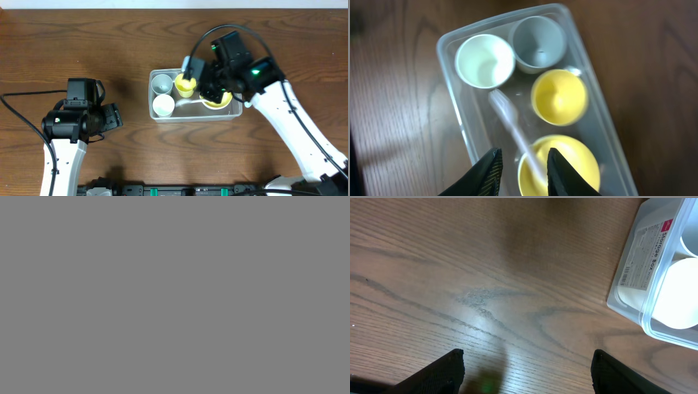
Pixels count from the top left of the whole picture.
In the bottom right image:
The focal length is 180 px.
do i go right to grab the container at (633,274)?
Yes.
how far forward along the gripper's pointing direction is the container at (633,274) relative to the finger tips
5 in.
